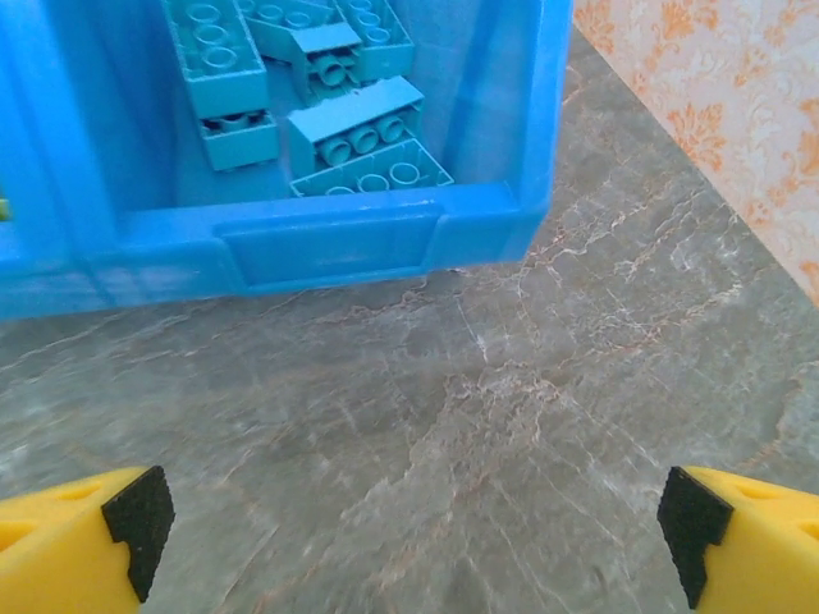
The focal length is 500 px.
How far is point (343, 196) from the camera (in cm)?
16.9
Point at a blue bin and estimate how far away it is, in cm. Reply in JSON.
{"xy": [126, 220], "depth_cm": 15.0}
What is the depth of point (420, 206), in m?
0.17
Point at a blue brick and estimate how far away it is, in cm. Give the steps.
Pixel: (356, 124)
Opposite edges: (289, 147), (422, 101)
Apparent size = √((422 − 289)² + (147 − 101)²) = 141 px
Real size ≈ 6.8 cm
Depth = focal length × real size / apparent size = 500 × 6.8 / 141 = 24.1 cm
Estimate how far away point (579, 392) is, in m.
0.20
